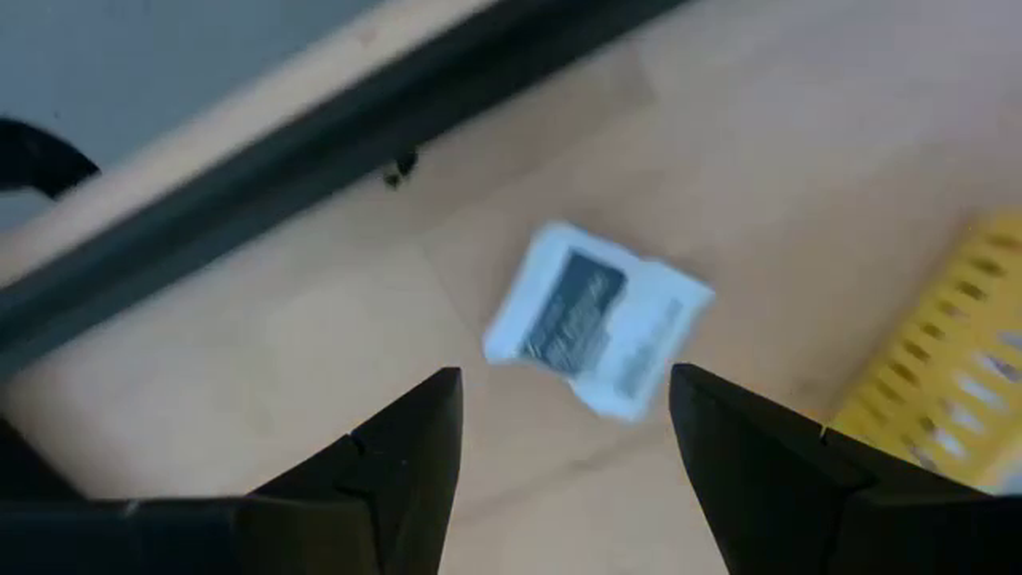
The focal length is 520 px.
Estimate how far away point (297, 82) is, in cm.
12.4
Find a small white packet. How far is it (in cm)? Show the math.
Pixel: (594, 320)
Opposite edges: (566, 380), (630, 253)
Size in pixels = √((630 − 566)² + (380 − 253)²) = 142 px
Physical size ≈ 4.2 cm
Depth = focal length × physical size ÷ size in pixels = 520 × 4.2 ÷ 142 = 15.4 cm
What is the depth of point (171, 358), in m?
0.16
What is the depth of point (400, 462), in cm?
6.6
